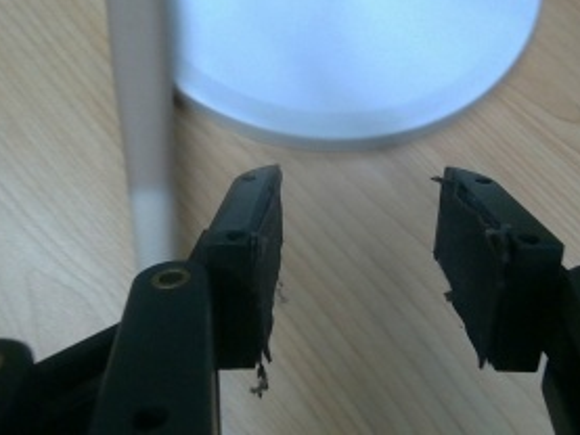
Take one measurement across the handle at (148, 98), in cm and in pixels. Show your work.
Actual size: about 2.0 cm
Opposite edges: (117, 102), (171, 96)
Size in pixels = sqrt((171 - 117)^2 + (102 - 96)^2) = 54 px
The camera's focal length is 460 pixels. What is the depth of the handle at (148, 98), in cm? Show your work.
Depth = focal length * actual size / size in pixels = 460 * 2.0 / 54 = 17.0 cm
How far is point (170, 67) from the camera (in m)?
0.179
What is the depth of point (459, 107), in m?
0.196
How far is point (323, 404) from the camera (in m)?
0.165
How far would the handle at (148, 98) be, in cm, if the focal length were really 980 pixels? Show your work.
Depth = focal length * actual size / size in pixels = 980 * 2.0 / 54 = 36.3 cm
